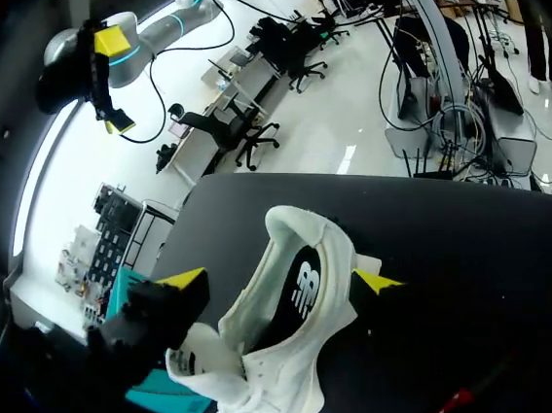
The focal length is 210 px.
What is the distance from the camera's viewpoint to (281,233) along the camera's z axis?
0.181 m

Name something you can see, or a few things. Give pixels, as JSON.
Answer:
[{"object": "shoe", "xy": [297, 336]}]

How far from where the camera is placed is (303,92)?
2.391 metres

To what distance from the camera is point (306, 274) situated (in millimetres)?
192

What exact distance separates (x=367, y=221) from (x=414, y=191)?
0.067 meters

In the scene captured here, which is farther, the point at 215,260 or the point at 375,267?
the point at 215,260

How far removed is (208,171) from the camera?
3.183 metres

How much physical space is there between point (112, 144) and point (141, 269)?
6.700 ft

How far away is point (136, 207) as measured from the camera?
7.294ft

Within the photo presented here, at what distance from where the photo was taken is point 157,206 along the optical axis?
2.768 metres

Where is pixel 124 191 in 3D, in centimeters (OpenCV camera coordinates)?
(-223.2, -19.8, 241.0)

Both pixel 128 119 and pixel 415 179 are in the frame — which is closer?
pixel 128 119

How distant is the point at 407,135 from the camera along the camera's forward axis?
0.720m

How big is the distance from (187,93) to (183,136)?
0.848 m

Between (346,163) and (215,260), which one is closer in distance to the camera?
(215,260)

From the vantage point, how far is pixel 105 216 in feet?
6.466

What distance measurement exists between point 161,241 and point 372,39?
453.5cm

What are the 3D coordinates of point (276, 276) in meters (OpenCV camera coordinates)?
(0.000, 0.068, 0.193)
